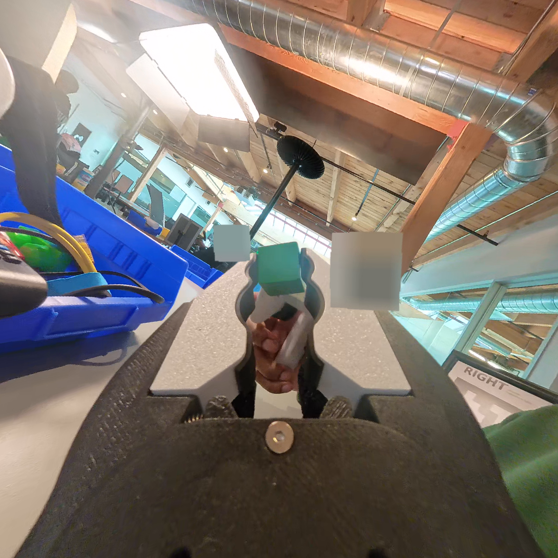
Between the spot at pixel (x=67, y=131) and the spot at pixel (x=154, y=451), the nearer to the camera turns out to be the spot at pixel (x=154, y=451).
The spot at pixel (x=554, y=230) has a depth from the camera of 2.31 meters.
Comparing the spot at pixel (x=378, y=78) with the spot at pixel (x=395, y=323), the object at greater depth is the spot at pixel (x=378, y=78).
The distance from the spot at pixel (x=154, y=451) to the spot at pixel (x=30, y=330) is 0.16 meters.
